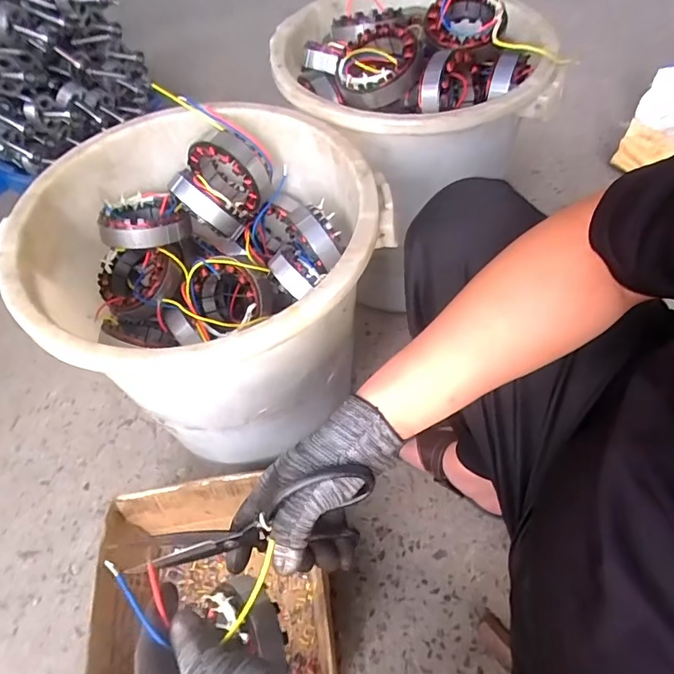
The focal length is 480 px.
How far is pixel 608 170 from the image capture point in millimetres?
1219

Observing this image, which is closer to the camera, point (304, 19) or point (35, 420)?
point (304, 19)

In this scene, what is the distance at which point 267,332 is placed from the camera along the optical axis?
450mm

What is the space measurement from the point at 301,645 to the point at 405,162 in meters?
0.700

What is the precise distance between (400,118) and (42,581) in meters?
0.883

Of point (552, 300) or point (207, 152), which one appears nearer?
point (552, 300)

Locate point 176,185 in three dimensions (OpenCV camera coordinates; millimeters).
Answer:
(-215, -203, 649)

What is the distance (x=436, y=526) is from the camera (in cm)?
79.1

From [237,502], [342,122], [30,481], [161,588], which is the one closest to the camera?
[161,588]

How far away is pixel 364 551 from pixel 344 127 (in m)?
0.628

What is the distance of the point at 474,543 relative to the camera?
0.776 metres

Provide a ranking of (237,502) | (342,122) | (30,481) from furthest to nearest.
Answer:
1. (30,481)
2. (237,502)
3. (342,122)

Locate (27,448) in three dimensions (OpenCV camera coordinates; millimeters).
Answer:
(-583, 211, 912)

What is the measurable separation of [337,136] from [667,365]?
45.4 cm

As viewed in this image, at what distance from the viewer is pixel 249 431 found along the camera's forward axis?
636 mm

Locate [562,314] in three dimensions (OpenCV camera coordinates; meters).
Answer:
(0.175, -0.018, 0.375)

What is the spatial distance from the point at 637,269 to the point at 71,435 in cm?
94.6

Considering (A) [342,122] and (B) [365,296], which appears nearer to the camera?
(A) [342,122]

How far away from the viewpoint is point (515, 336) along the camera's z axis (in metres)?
0.382

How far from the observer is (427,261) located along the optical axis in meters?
0.503

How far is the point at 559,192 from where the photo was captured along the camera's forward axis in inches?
47.58

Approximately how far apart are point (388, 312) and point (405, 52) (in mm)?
489

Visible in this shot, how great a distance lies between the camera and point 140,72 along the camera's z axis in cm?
119.4
